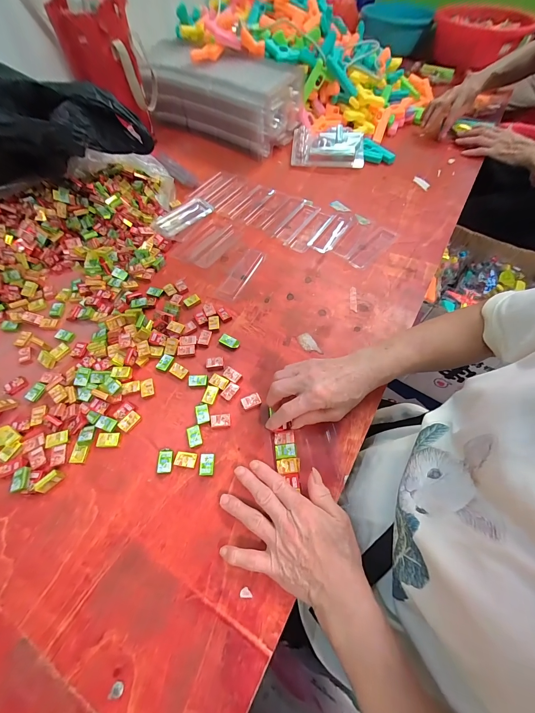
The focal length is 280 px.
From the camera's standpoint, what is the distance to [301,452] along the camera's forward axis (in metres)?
0.35

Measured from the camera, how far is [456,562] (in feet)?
0.69

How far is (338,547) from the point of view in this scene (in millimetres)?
275

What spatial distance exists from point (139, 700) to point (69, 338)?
1.406ft

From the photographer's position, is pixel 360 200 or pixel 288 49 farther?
pixel 288 49

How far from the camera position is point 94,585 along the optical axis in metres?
0.29

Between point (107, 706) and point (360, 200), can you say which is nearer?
point (107, 706)

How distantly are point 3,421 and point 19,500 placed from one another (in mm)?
112

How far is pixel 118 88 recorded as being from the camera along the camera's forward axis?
2.053 feet

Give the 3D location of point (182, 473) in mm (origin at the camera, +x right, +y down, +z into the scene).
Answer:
(-103, 143, 343)

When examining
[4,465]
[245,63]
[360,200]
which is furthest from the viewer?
[245,63]

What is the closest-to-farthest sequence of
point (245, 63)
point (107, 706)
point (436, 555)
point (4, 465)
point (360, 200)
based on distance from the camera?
point (436, 555) → point (107, 706) → point (4, 465) → point (360, 200) → point (245, 63)

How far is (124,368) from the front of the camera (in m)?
0.40

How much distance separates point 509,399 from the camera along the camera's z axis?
22.5cm

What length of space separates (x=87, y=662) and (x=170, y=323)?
1.246 feet

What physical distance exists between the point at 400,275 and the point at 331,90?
595 millimetres

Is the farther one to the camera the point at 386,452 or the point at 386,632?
the point at 386,452

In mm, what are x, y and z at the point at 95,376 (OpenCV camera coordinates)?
(-238, 28, 389)

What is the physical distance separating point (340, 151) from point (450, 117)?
1.042 feet

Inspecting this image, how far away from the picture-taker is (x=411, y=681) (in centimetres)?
22.3

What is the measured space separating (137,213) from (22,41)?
1.474 ft

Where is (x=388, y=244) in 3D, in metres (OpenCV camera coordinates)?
(0.237, -0.218, 0.549)

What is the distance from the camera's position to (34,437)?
0.36m
